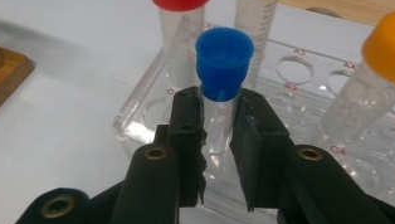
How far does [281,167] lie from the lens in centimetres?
7.6

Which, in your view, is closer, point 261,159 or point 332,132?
point 261,159

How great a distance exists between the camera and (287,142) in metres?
0.07

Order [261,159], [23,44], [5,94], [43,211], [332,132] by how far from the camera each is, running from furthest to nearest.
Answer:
[23,44]
[5,94]
[332,132]
[261,159]
[43,211]

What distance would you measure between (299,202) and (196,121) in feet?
0.11

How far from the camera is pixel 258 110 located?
8.6 cm

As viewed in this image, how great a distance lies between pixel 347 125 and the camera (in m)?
0.10

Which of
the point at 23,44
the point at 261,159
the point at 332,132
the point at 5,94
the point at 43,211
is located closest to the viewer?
the point at 43,211

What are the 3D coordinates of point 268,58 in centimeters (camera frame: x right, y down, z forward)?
(3.6, -2.7, 13.8)

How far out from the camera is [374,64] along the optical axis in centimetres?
7.9

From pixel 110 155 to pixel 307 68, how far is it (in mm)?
133

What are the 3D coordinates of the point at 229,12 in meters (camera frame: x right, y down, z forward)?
(0.031, -0.098, 0.263)

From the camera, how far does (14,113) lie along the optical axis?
0.657ft

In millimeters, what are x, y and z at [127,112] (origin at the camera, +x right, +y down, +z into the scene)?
(-30, 0, 118)

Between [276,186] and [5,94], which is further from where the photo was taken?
[5,94]

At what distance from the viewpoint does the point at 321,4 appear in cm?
29.8

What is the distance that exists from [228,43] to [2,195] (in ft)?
0.58

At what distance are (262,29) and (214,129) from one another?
0.05m

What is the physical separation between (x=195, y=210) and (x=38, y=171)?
0.346 ft

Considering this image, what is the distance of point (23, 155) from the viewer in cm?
18.3

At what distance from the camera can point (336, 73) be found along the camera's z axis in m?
0.13

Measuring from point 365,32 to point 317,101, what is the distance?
17.3cm
